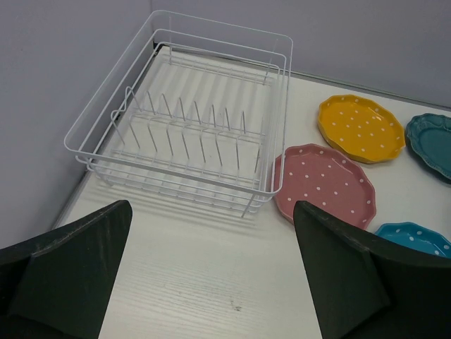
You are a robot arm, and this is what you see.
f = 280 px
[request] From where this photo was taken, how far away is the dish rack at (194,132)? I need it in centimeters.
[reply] 55.8 cm.
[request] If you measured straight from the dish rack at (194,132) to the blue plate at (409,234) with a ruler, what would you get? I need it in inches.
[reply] 17.1 in.
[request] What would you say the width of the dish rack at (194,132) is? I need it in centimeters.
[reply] 38.6 cm.
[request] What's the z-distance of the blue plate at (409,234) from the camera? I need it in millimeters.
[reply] 471 mm.
